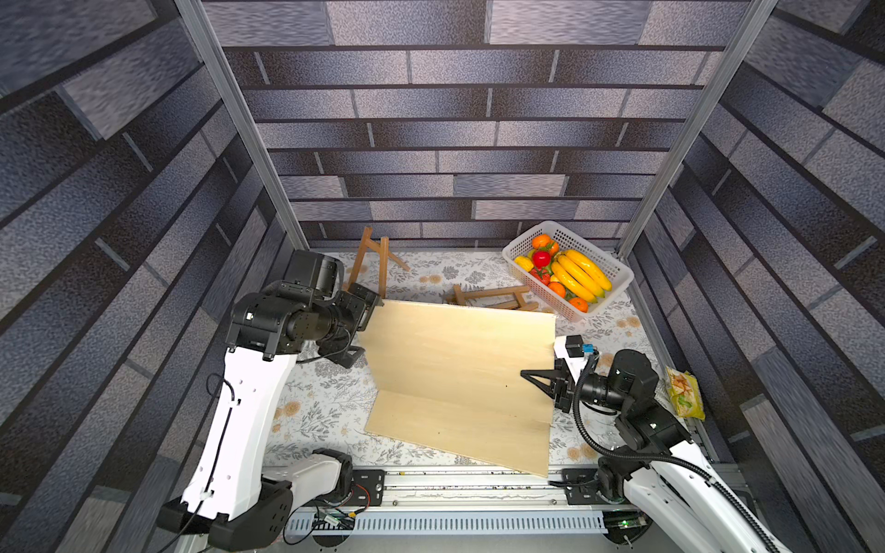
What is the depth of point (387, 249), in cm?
93.4
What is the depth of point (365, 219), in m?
1.17
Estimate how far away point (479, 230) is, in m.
1.22
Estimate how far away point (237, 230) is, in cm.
88.6
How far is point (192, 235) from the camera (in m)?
0.72
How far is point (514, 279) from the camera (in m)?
1.15
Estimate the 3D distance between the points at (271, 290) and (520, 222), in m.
0.92
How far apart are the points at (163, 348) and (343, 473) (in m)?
0.43
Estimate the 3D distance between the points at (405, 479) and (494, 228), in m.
1.08
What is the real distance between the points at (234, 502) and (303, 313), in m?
0.21
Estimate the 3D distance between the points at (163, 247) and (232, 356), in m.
0.43
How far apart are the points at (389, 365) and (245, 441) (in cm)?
58.2
